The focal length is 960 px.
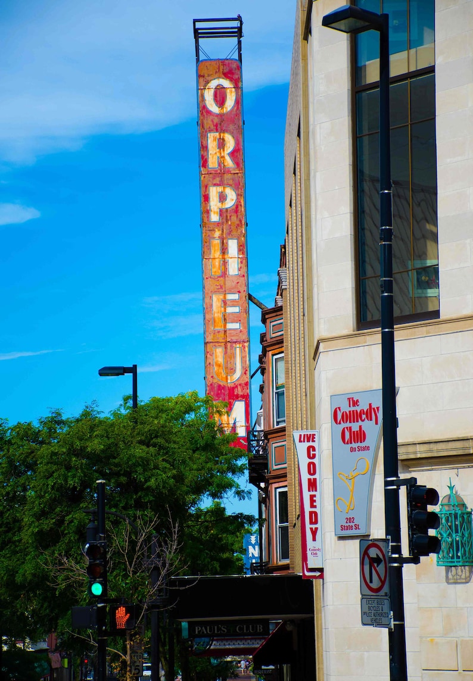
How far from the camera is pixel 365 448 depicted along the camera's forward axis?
18203 mm

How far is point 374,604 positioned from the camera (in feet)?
41.0

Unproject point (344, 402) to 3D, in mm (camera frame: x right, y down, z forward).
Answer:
(2099, 1204, 18750)

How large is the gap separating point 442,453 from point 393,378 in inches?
194

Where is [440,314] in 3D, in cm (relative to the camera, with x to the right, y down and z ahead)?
(379, -49, 1786)

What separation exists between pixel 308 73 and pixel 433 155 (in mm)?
4798

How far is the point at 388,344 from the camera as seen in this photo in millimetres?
12688

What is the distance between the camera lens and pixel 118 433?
99.5 ft

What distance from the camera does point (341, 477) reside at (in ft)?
60.6

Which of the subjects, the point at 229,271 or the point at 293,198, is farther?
the point at 229,271

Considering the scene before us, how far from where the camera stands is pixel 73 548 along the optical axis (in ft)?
92.5

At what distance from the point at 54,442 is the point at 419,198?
1642 centimetres

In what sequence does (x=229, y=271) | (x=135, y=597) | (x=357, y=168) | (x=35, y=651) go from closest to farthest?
(x=357, y=168) → (x=135, y=597) → (x=229, y=271) → (x=35, y=651)

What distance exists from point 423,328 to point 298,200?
9.31 metres

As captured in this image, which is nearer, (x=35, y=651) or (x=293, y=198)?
(x=293, y=198)

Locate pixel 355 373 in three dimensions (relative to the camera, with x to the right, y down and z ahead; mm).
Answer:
(2328, 644, 18719)

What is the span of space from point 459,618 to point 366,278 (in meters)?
6.69

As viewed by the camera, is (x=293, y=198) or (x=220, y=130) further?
(x=220, y=130)

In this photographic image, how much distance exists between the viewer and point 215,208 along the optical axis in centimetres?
5284

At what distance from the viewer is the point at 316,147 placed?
19797mm

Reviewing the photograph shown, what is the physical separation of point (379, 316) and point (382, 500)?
3568 millimetres

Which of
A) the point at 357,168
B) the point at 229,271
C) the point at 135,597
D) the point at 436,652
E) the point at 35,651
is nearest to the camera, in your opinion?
the point at 436,652

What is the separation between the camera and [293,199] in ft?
94.3
